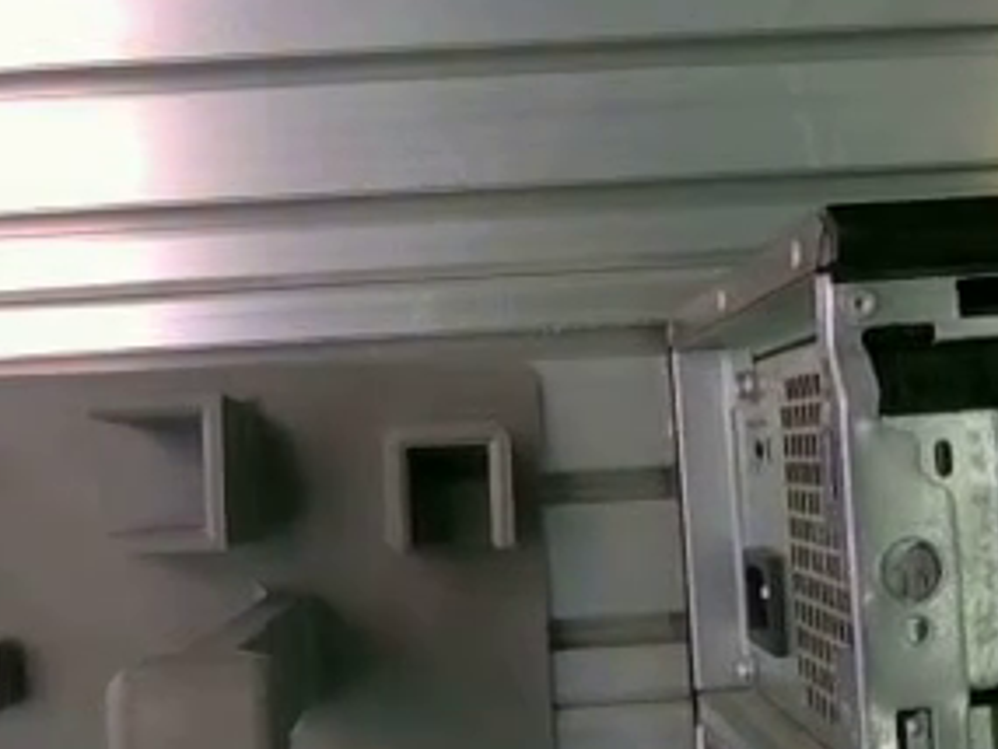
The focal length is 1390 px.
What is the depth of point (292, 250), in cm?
38.3
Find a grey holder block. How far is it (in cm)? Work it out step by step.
Position in the image: (204, 715)
Edge pixels: (106, 715), (299, 715)
Apparent span = 299 - 106 = 193 px
Physical span ≈ 3.3 cm
Depth = focal length · physical span / apparent span = 1390 · 3.3 / 193 = 23.8 cm
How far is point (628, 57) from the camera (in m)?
0.386
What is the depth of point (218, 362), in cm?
38.2
